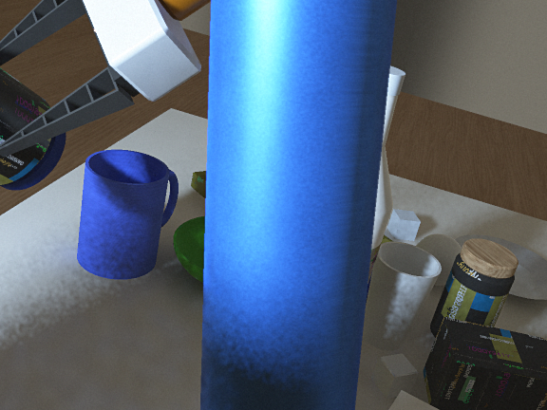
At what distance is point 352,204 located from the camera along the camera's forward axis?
22.9 centimetres

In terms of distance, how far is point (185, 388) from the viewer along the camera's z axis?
0.595m

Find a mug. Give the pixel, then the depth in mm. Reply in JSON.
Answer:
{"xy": [123, 213], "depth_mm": 687}

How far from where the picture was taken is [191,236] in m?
0.791

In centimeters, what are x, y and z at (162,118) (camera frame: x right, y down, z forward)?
(-19.2, -15.2, 117.7)

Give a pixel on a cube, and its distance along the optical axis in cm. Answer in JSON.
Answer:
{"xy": [404, 225], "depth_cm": 93.6}

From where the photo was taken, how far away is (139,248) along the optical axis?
2.344 feet

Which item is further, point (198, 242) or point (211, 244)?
point (198, 242)

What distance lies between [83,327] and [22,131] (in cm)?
24.5

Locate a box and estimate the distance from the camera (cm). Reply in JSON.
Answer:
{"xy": [499, 380], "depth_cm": 59.3}

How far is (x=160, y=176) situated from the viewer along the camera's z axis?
74.0 cm

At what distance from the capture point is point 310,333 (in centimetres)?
23.6

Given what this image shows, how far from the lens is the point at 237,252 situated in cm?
23.2

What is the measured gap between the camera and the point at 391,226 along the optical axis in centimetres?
95.7

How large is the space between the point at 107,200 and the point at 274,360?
47.8 centimetres

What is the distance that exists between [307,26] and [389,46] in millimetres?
37

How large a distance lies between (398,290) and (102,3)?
38.8 cm

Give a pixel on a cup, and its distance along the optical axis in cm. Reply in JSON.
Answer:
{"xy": [397, 293], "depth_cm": 66.3}

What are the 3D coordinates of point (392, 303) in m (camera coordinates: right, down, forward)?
(0.122, 0.101, 0.670)
